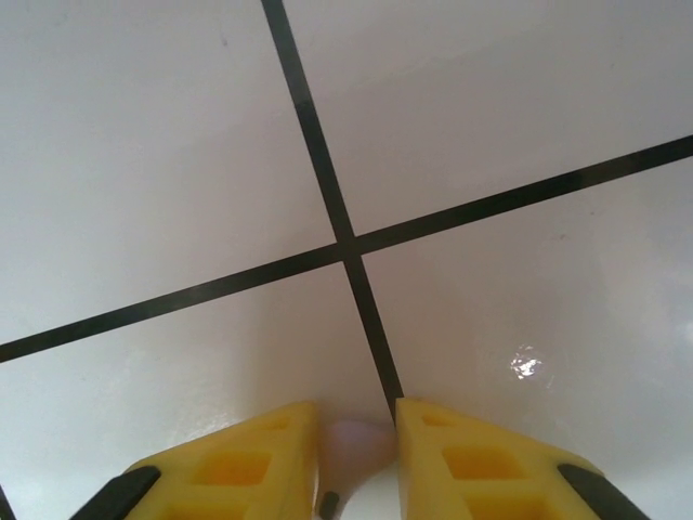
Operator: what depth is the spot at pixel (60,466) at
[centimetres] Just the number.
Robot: 10.1
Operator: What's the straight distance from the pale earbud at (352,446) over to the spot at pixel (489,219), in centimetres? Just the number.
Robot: 5.8
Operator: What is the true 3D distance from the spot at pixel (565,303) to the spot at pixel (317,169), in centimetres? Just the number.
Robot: 5.8
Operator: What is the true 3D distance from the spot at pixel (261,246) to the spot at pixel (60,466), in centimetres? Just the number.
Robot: 7.4
